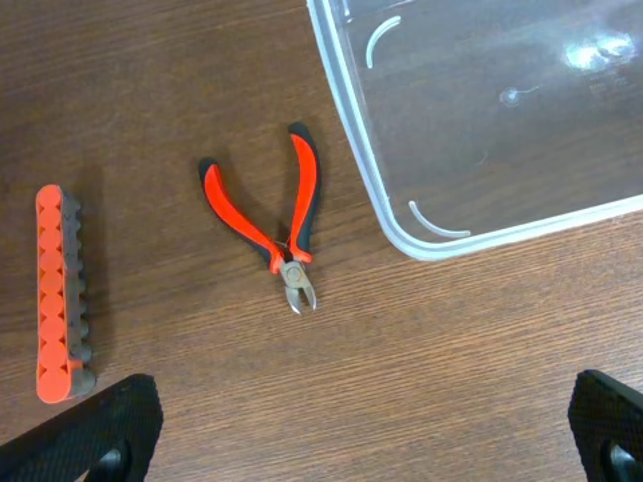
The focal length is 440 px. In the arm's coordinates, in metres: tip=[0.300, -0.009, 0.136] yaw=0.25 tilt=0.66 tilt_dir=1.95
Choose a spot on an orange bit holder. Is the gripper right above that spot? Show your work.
Orange bit holder: at (64, 376)
Spot straight below the gripper: (392, 357)
Error right in the image ≈ -0.171 m
Error up in the image ≈ -0.012 m
Image right, in the arm's axes = (cos(yaw), sin(yaw)) = (cos(0.25), sin(0.25)) = (0.969, 0.247)
Image up, in the arm's axes = (-sin(yaw), cos(yaw)) = (-0.247, 0.969)
Move = error right × image right + error up × image up = -0.171 × (0.969, 0.247) + (-0.012) × (-0.247, 0.969) = (-0.163, -0.054) m
Goal = tip + move = (0.300, -0.009) + (-0.163, -0.054) = (0.137, -0.063) m
Length of the move = √((-0.163)² + (-0.054)²) = 0.172 m
Lined up (within 0.02 m)? 0.172 ≥ 0.02, so no
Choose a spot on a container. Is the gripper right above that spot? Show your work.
Container: at (547, 115)
Spot straight below the gripper: (392, 357)
Error right in the image ≈ 0.092 m
Error up in the image ≈ 0.141 m
Image right, in the arm's axes = (cos(yaw), sin(yaw)) = (cos(0.25), sin(0.25)) = (0.969, 0.247)
Image up, in the arm's axes = (-sin(yaw), cos(yaw)) = (-0.247, 0.969)
Move = error right × image right + error up × image up = 0.092 × (0.969, 0.247) + 0.141 × (-0.247, 0.969) = (0.054, 0.159) m
Goal = tip + move = (0.300, -0.009) + (0.054, 0.159) = (0.354, 0.150) m
Length of the move = √(0.054² + 0.159²) = 0.168 m
Lined up (within 0.02 m)? 0.168 ≥ 0.02, so no
